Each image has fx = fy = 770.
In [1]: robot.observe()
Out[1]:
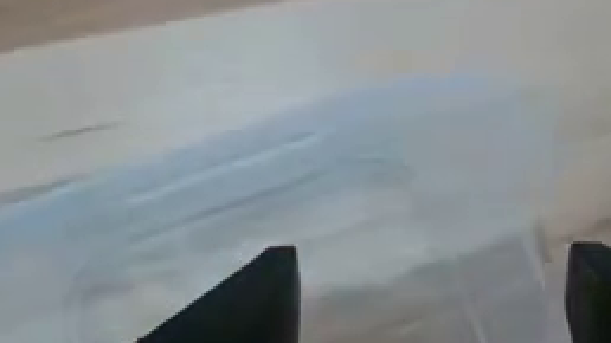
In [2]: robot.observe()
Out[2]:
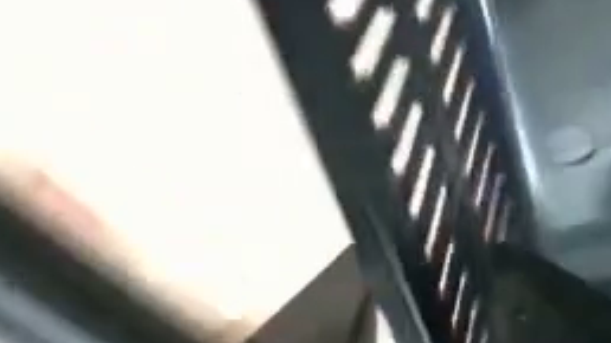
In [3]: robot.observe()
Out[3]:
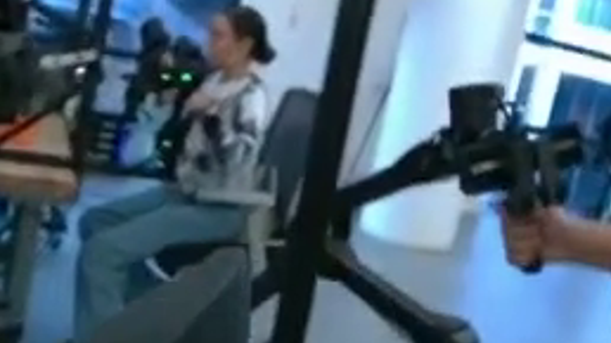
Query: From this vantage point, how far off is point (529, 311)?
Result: Its depth is about 451.0 centimeters.
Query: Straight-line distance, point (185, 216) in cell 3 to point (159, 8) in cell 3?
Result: About 286.9 centimeters.
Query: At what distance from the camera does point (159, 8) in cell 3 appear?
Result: I'd say 508.7 centimeters.
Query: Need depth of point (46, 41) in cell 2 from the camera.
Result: Estimated at 14.3 centimeters.
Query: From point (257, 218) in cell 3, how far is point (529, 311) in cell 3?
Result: About 252.0 centimeters apart.
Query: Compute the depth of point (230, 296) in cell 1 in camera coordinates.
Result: Looks like 8.8 centimeters.
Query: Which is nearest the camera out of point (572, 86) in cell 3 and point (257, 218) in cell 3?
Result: The nearer one is point (257, 218) in cell 3.
